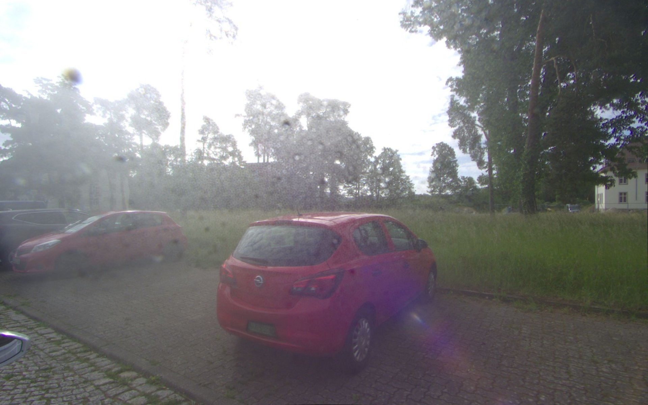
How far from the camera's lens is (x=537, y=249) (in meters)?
6.67

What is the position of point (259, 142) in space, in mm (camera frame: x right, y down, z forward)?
(-10044, -9867, 51449)

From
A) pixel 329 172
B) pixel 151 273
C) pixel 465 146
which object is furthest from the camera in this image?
pixel 329 172

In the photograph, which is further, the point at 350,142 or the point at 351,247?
the point at 350,142

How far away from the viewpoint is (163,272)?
805 centimetres

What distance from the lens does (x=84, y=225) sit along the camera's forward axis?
7.89m

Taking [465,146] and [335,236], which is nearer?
[335,236]

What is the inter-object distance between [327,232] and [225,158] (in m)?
71.4

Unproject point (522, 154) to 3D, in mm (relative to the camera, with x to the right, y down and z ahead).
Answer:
(14507, -3798, 24220)

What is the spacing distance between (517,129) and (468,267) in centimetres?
2174

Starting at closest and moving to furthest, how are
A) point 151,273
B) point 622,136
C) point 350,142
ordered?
point 151,273 < point 622,136 < point 350,142

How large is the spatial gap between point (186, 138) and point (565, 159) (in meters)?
24.9

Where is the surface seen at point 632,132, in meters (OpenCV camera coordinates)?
(19.73, -4.69, 21.18)

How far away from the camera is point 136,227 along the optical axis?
8.94 m

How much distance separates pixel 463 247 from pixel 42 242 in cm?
924

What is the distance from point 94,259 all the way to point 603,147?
2573 centimetres

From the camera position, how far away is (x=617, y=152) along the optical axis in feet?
65.2

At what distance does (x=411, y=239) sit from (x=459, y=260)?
7.60 ft

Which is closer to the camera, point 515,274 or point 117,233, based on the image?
point 515,274

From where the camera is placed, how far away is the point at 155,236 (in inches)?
365

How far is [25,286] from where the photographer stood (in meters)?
6.85

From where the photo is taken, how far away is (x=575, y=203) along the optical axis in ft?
56.6

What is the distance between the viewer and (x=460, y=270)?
20.3 ft
